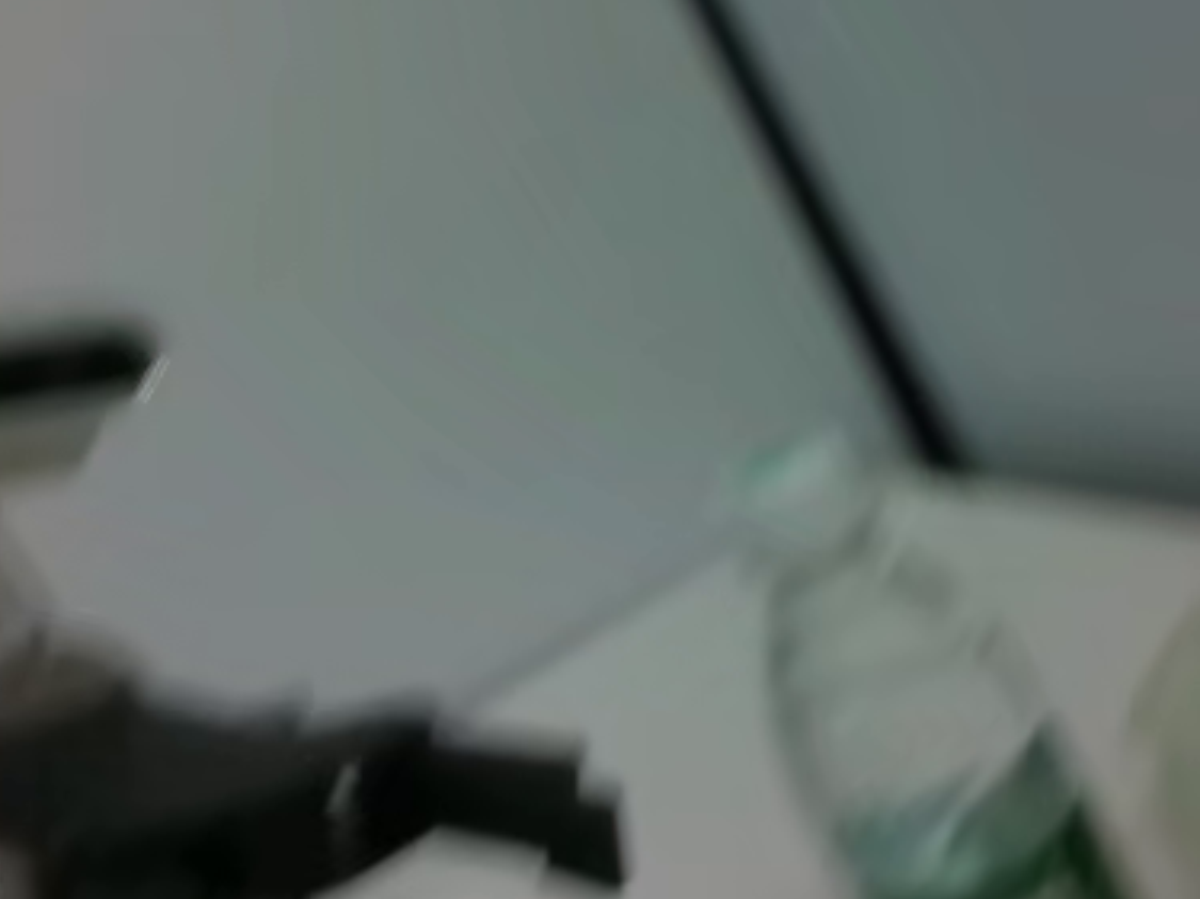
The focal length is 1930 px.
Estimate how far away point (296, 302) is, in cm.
85.1
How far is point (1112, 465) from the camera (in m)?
0.830
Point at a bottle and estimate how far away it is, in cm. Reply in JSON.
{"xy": [939, 795], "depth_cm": 41.2}
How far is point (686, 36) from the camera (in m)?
0.922
